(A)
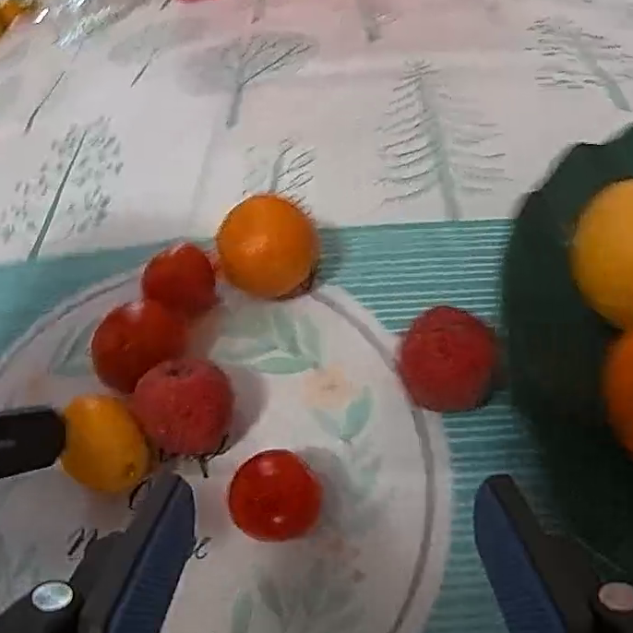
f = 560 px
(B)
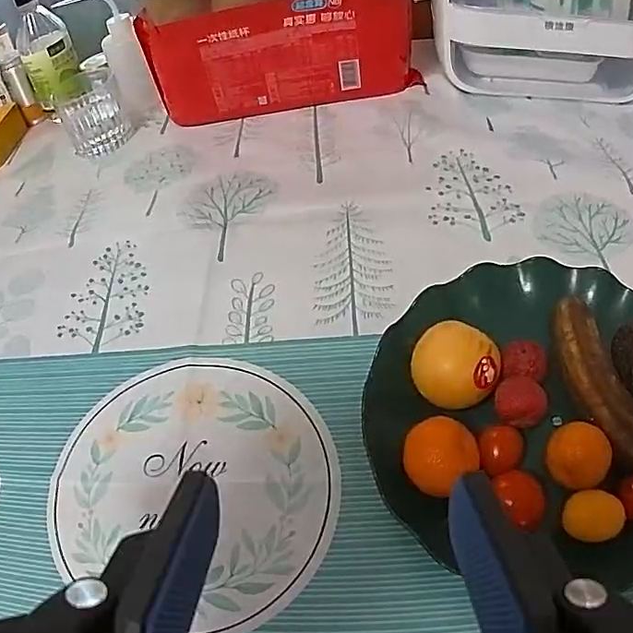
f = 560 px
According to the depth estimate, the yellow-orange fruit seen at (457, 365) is 32.8 cm from the camera.
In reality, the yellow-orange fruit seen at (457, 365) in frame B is 5.4 cm wide.
